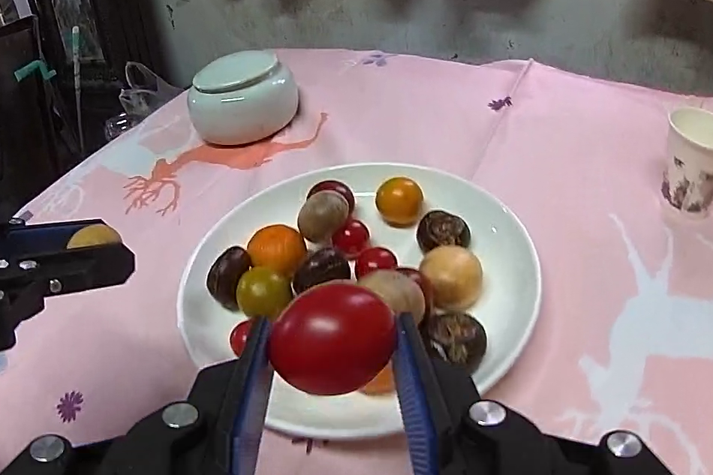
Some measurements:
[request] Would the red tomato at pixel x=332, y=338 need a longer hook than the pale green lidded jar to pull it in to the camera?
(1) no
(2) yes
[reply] 1
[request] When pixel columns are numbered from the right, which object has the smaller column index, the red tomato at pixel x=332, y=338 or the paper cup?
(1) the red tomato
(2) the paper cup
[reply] 2
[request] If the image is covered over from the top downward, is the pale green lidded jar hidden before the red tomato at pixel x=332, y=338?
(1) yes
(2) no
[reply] 1
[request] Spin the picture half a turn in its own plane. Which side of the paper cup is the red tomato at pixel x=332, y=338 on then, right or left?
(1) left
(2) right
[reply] 2
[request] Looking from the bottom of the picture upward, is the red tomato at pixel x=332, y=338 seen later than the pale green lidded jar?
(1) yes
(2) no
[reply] 2
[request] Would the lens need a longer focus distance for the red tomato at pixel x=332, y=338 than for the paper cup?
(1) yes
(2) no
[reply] 2
